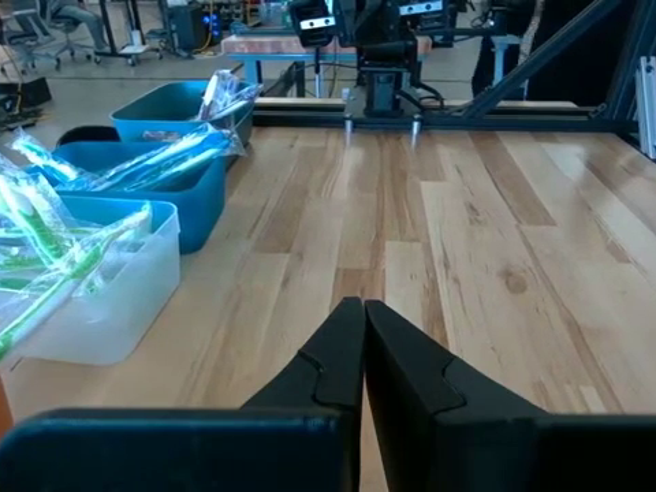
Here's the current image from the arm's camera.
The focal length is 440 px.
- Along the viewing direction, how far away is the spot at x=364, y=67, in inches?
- about 27.3 inches
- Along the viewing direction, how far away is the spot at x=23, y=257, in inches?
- about 12.1 inches
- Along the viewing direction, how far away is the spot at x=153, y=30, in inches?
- about 186.9 inches
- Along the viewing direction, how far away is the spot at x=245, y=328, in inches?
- about 13.0 inches
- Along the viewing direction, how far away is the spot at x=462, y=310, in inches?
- about 13.6 inches
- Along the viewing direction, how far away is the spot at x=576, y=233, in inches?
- about 17.3 inches
